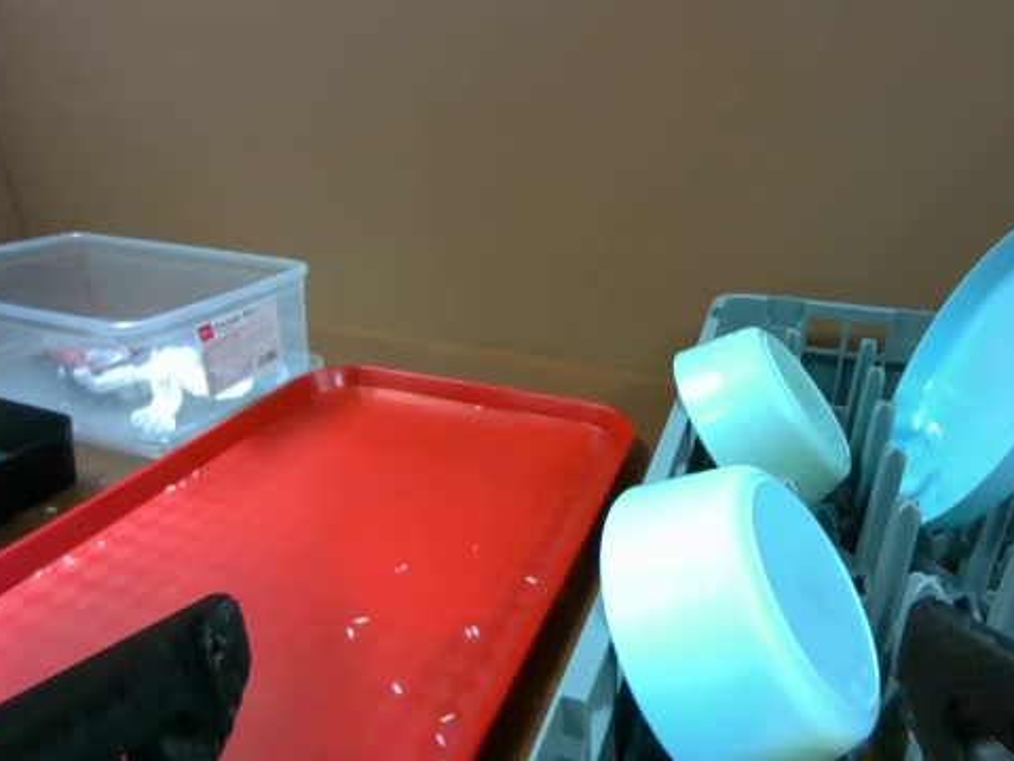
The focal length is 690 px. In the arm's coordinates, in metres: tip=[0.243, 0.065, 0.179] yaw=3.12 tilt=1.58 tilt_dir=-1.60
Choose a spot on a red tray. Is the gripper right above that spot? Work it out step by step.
Red tray: at (381, 506)
Spot straight below the gripper: below the image
Gap right in the image ≈ -0.122 m
Gap up in the image ≈ 0.301 m
Image right, in the arm's axes = (cos(yaw), sin(yaw)) = (cos(3.12), sin(3.12)) = (-1.000, 0.022)
Image up, in the arm's axes = (-sin(yaw), cos(yaw)) = (-0.022, -1.000)
Move = gap right × image right + gap up × image up = -0.122 × (-1.000, 0.022) + 0.301 × (-0.022, -1.000) = (0.115, -0.304) m
New position = tip + move = (0.243, 0.065) + (0.115, -0.304) = (0.358, -0.239) m
Length of the move = √(0.115² + (-0.304)²) = 0.325 m
Lined up (within 0.02 m)? 0.325 ≥ 0.02, so no
